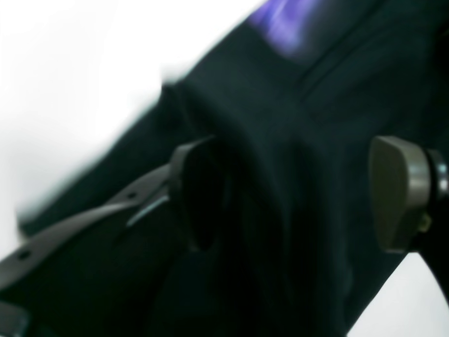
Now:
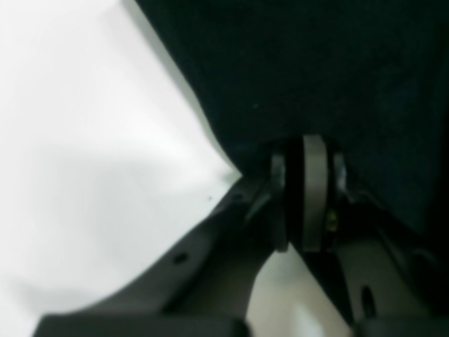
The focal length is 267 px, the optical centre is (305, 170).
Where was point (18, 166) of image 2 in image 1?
out of view
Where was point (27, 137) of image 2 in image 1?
out of view
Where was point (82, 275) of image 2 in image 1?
out of view
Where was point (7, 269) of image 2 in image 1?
out of view
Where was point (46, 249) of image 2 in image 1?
out of view
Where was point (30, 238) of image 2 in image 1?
out of view
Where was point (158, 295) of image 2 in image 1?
on the gripper
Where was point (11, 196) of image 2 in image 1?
out of view
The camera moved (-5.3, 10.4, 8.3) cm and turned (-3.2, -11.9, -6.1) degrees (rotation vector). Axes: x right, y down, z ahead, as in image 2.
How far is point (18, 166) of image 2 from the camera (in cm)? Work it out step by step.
In image 1: out of view, so can't triangulate
Depth by eye ≈ 11.6 cm
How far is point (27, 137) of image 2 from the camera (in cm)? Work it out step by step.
In image 1: out of view, so can't triangulate
Depth by eye ≈ 11.7 cm
